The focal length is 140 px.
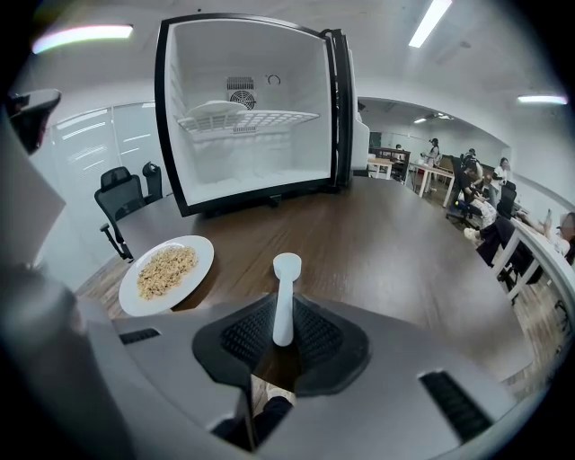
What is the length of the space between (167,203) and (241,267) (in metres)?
0.593

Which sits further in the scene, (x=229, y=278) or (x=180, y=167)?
(x=180, y=167)

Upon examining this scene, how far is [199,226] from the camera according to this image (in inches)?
10.65

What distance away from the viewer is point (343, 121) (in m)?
0.293

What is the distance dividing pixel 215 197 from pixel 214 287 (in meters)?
0.207

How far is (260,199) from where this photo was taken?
0.351 m

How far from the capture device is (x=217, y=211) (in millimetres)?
335

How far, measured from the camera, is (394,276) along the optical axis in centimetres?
13.6

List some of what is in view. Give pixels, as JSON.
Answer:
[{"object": "white spoon", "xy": [284, 300]}, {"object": "fridge", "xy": [183, 107]}]

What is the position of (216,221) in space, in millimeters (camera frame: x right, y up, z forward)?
(-159, 18, 286)

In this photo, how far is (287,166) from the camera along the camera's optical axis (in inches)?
20.43

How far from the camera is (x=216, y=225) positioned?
0.273 meters

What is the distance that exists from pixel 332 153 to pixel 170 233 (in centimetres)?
47.2

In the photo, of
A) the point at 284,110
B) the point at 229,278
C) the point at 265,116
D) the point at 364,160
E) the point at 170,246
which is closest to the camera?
the point at 229,278

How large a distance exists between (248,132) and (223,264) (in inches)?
17.95

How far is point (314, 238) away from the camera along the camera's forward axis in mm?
212

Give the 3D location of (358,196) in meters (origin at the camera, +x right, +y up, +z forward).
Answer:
(0.216, 0.100, 0.379)

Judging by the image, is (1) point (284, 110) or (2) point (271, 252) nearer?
(2) point (271, 252)
